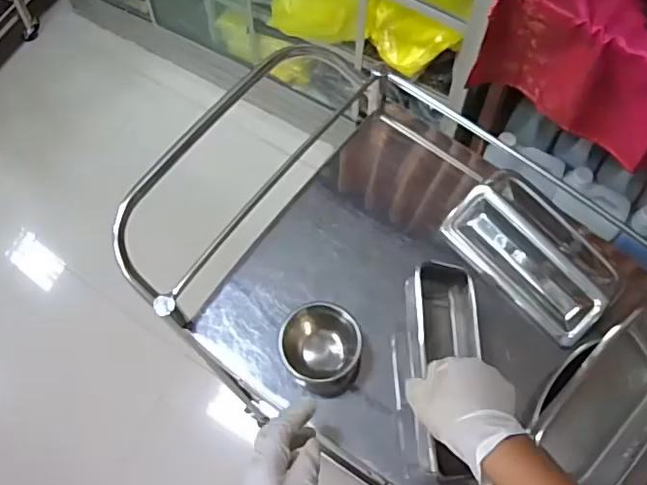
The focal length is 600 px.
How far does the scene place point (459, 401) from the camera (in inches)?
18.47

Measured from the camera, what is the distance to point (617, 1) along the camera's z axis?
905mm

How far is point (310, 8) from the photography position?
1348 mm

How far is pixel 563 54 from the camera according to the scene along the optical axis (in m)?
0.957

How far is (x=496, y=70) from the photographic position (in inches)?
43.32

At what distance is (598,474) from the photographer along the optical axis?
0.555 meters
